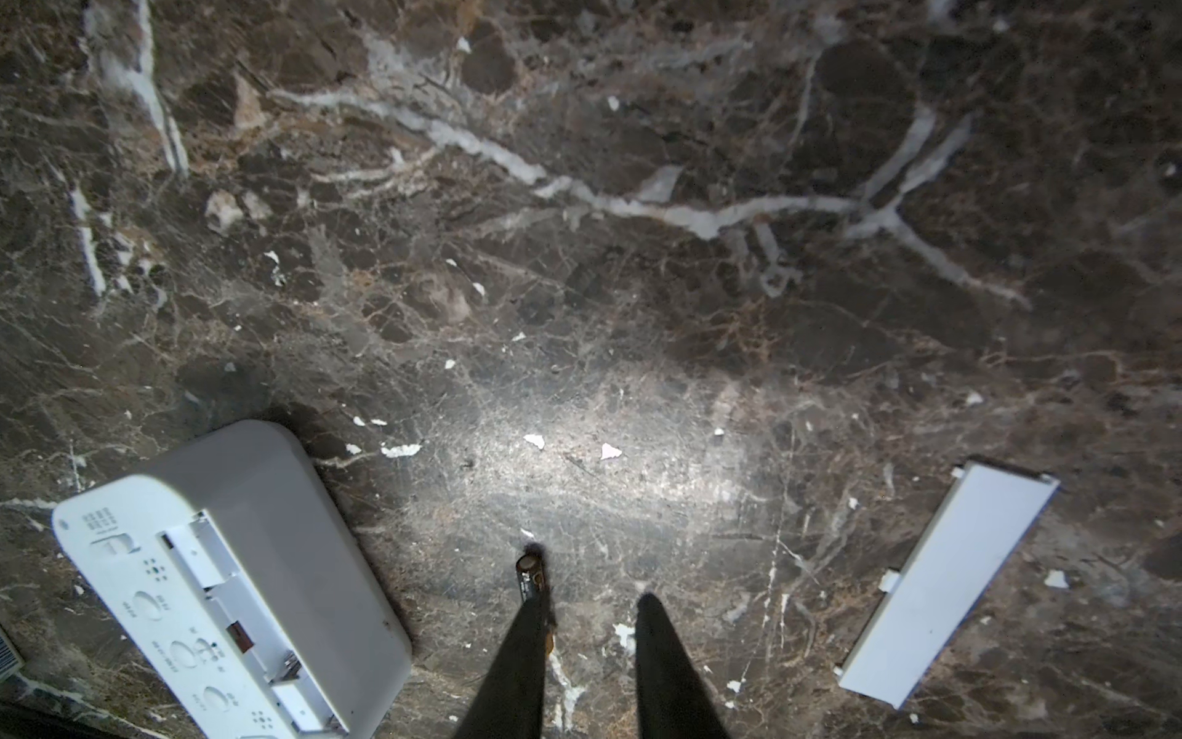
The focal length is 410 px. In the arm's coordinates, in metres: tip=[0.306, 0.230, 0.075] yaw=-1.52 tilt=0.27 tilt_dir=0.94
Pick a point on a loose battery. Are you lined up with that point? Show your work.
Loose battery: pixel (530, 574)
Spot straight below the gripper: (622, 476)
Error right in the image ≈ -0.035 m
Error up in the image ≈ -0.041 m
Image right, in the arm's axes = (cos(yaw), sin(yaw)) = (cos(-1.52), sin(-1.52)) = (0.051, -0.999)
Image up, in the arm's axes = (-sin(yaw), cos(yaw)) = (0.999, 0.051)
Move = error right × image right + error up × image up = -0.035 × (0.051, -0.999) + (-0.041) × (0.999, 0.051) = (-0.043, 0.033) m
Goal = tip + move = (0.306, 0.230) + (-0.043, 0.033) = (0.263, 0.263) m
Length of the move = √((-0.043)² + 0.033²) = 0.054 m
Lined up (within 0.02 m)? 0.054 ≥ 0.02, so no
